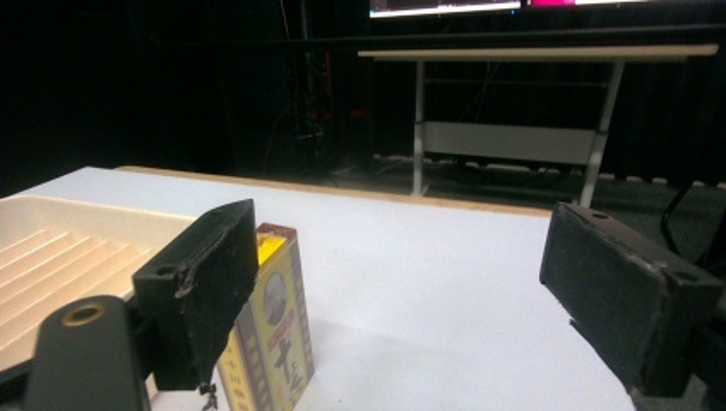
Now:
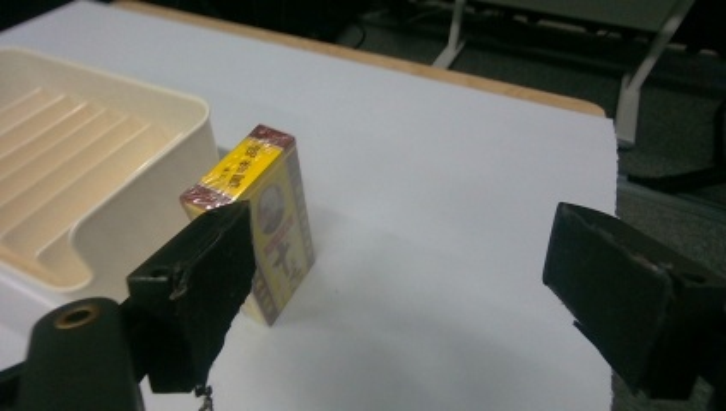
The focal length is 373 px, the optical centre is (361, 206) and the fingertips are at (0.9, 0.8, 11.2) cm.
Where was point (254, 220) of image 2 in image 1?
[260, 304]
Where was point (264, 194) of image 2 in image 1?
[270, 279]
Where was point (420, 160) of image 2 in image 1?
[406, 268]
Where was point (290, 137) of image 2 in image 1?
[292, 230]
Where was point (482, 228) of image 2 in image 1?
[475, 323]
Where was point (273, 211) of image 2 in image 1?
[276, 300]
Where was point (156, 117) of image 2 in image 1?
[156, 242]
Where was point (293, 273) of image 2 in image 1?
[294, 381]
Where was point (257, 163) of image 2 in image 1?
[264, 249]
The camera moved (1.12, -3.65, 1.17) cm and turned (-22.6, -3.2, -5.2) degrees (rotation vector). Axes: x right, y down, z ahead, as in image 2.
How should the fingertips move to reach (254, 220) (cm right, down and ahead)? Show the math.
In image 1: (260, 304)
Lens distortion: small
Without the rotation = (260, 304) rotated by (22.6, 3.2, 5.2) degrees = (282, 146)
Shift in y = 146 − 220 = -74 px
Pixels from centre = 146 − 206 = -60 px
Depth = (focal length × move down − pixels from centre × move ahead) / shift = (373 × (-3.65) − (-60) × 1.17) / (-74) = (-1361.45 − (-70.2)) / (-74) = -1291.25 / (-74) = 17.4 cm
Right of the camera = (x − centre x) × depth / focal length = (254 − 361) × 17.4 / 373 = -5.0 cm
Down from the camera = (y − centre y) × depth / focal length = (220 − 206) × 17.4 / 373 = 0.7 cm
From the fingertips = (right, down, depth) − fingertips = (-5.0, 0.7, 17.4) − (0.9, 0.8, 11.2) = (-5.9, -0.1, 6.2) cm
Between the fingers? no
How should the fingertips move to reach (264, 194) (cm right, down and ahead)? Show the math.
In image 1: (270, 279)
Lens distortion: small
Without the rotation = (270, 279) rotated by (22.6, 3.2, 5.2) degrees = (292, 122)
Shift in y = 122 − 194 = -72 px
Pixels from centre = 122 − 206 = -84 px
Depth = (focal length × move down − pixels from centre × move ahead) / shift = (373 × (-3.65) − (-84) × 1.17) / (-72) = (-1361.45 − (-98.28)) / (-72) = -1263.17 / (-72) = 17.5 cm
Right of the camera = (x − centre x) × depth / focal length = (264 − 361) × 17.5 / 373 = -4.6 cm
Down from the camera = (y − centre y) × depth / focal length = (194 − 206) × 17.5 / 373 = -0.6 cm
From the fingertips = (right, down, depth) − fingertips = (-4.6, -0.6, 17.5) − (0.9, 0.8, 11.2) = (-5.5, -1.4, 6.3) cm
Between the fingers? no
